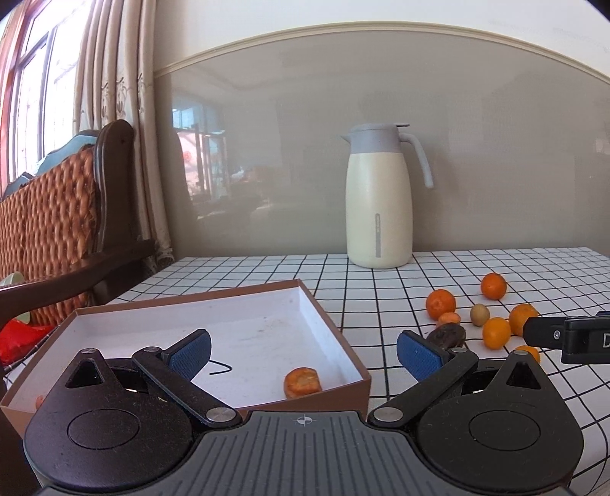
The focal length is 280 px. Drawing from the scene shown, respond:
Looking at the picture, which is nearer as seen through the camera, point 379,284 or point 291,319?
point 291,319

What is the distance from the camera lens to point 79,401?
51mm

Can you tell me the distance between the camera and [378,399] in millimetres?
216

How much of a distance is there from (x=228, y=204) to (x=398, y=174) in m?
0.412

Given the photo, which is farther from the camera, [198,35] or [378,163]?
[198,35]

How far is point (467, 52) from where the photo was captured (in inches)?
18.14

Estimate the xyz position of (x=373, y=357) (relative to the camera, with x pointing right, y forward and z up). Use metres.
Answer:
(0.070, 0.273, -0.094)

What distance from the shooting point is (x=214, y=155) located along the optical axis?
651mm

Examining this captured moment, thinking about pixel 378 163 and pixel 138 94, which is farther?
pixel 138 94

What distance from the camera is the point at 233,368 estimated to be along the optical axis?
0.876 ft

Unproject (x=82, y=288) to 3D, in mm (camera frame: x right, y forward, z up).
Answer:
(-433, 430, -47)

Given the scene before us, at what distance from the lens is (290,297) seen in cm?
36.7

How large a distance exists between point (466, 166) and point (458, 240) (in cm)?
17.6

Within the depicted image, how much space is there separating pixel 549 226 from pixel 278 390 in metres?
0.758

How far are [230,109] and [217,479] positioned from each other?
0.728 m

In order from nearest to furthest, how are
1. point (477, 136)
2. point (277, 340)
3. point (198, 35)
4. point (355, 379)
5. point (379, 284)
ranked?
point (355, 379), point (277, 340), point (379, 284), point (477, 136), point (198, 35)

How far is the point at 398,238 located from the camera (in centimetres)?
49.9

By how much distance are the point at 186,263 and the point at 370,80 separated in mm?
609

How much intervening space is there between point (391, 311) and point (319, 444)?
0.332 metres

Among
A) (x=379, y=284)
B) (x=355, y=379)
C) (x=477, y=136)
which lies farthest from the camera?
(x=477, y=136)

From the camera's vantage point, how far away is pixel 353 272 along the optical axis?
51.1cm

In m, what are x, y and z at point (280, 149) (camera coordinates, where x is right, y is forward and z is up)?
(-0.056, 0.621, 0.265)

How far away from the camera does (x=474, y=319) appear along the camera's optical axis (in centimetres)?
29.3
